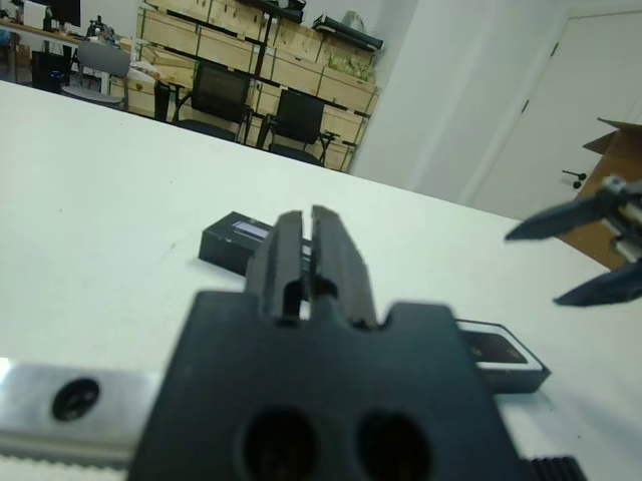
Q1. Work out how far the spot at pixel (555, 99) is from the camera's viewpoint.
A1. 211.5 cm

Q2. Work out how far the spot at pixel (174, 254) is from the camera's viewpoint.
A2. 23.1 cm

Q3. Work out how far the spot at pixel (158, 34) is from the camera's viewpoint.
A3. 221.5 cm

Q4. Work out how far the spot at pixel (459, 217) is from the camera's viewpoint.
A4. 63.0 cm

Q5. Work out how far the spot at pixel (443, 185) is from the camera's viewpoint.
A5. 283.7 cm

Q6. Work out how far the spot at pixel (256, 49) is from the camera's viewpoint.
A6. 232.1 cm

